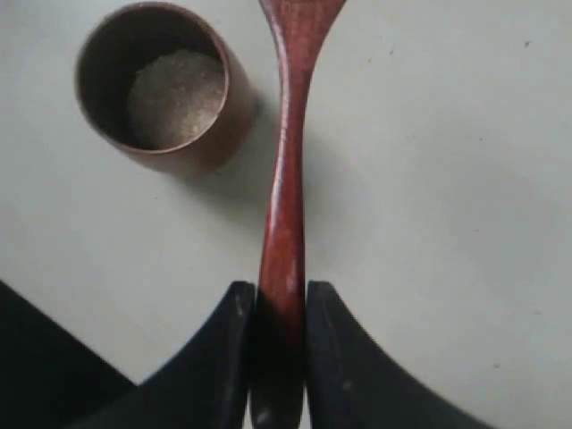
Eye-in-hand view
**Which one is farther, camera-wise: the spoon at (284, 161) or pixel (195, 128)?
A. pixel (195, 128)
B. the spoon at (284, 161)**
A

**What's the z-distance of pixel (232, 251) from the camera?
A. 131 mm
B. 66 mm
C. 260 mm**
C

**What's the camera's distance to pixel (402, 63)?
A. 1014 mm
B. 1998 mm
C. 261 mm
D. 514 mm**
C

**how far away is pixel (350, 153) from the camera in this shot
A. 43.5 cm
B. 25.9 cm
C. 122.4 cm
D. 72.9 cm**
B

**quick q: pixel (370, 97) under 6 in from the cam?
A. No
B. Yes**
A

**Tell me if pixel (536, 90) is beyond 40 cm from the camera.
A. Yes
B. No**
B

